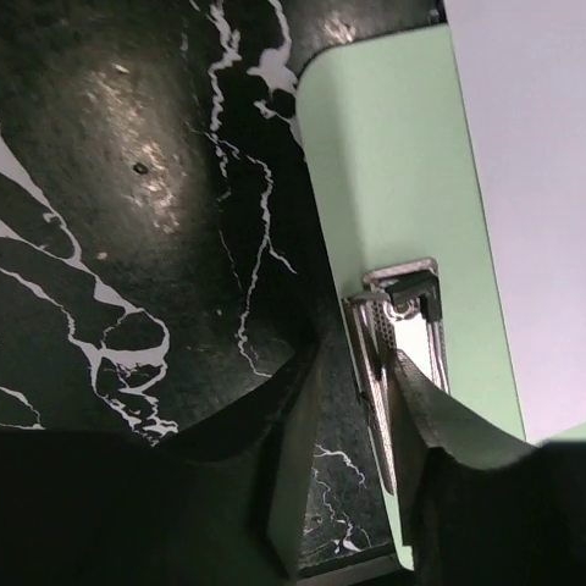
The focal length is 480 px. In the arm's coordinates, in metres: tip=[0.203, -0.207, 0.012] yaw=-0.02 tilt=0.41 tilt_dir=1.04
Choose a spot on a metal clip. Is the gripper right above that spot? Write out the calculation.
Metal clip: pixel (397, 310)
Spot straight below the gripper: (351, 359)
Gap right in the image ~ 0.013 m
Gap up in the image ~ 0.019 m
Image right, in the arm's axes = (cos(yaw), sin(yaw)) = (cos(-0.02), sin(-0.02)) = (1.000, -0.020)
Image up, in the arm's axes = (-sin(yaw), cos(yaw)) = (0.020, 1.000)
Move = gap right * image right + gap up * image up = 0.013 * (1.000, -0.020) + 0.019 * (0.020, 1.000) = (0.013, 0.019) m
Target = tip + move = (0.203, -0.207) + (0.013, 0.019) = (0.216, -0.188) m
Distance to move = sqrt(0.013**2 + 0.019**2) = 0.023 m
Lined up (within 0.02 m)? 0.023 >= 0.02, so no
